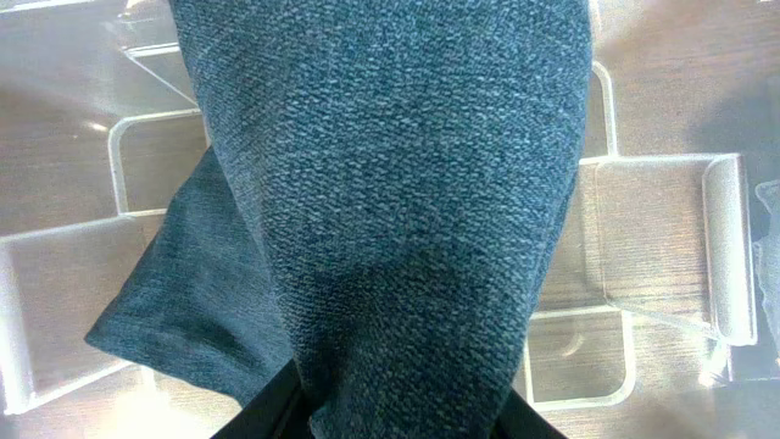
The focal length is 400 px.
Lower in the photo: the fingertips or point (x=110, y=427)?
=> point (x=110, y=427)
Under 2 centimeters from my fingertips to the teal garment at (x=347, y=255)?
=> no
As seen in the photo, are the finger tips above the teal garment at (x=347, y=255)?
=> no
